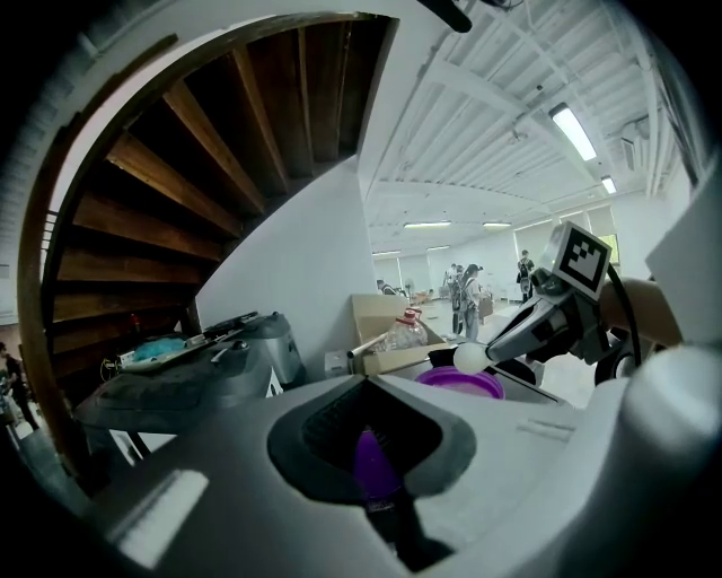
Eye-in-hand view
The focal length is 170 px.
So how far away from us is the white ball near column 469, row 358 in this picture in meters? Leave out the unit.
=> 0.20
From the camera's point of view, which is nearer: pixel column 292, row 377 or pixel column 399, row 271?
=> pixel column 292, row 377
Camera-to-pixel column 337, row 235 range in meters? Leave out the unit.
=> 1.45
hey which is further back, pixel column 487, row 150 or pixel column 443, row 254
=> pixel column 443, row 254
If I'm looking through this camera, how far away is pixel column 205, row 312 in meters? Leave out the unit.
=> 1.22
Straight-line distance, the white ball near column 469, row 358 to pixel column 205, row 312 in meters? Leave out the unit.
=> 1.87
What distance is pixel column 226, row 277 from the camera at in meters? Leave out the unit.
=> 1.24
